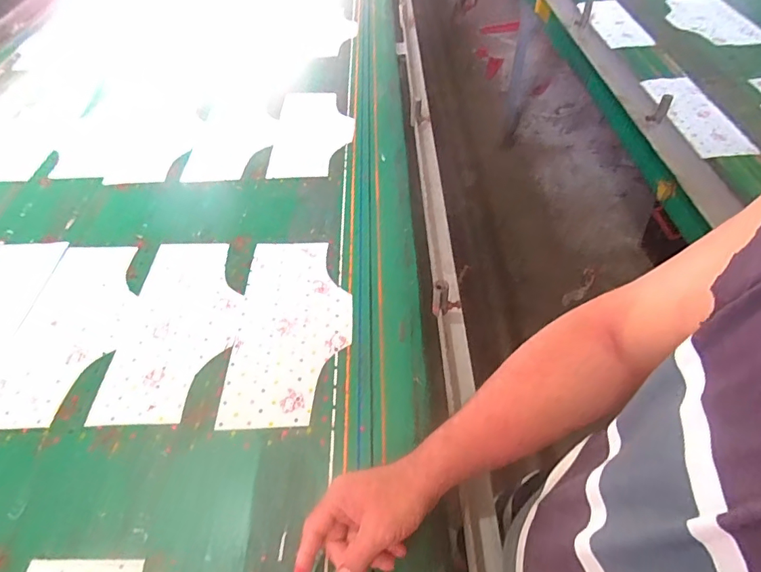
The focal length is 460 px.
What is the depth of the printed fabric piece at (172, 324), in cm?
69.1
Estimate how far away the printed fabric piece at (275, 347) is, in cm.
68.0
